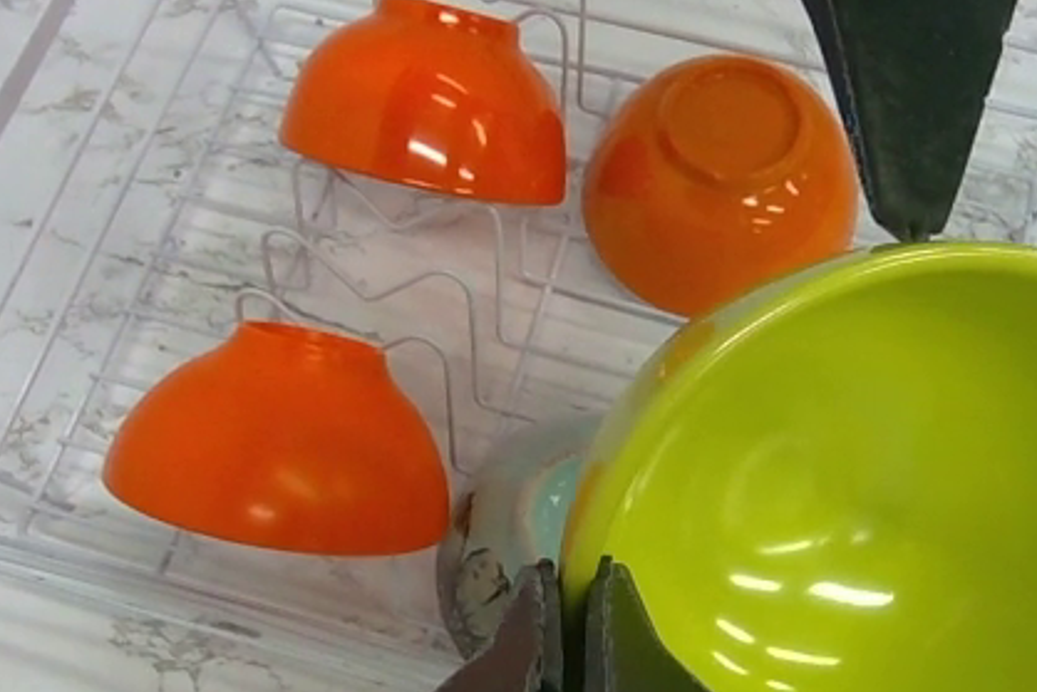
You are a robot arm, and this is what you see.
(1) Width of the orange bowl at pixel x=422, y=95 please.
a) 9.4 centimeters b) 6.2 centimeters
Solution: a
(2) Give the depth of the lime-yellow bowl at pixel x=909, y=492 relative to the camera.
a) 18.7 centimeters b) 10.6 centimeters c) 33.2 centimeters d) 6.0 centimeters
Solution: a
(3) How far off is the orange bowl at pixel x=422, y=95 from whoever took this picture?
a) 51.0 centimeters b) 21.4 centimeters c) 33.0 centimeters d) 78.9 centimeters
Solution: c
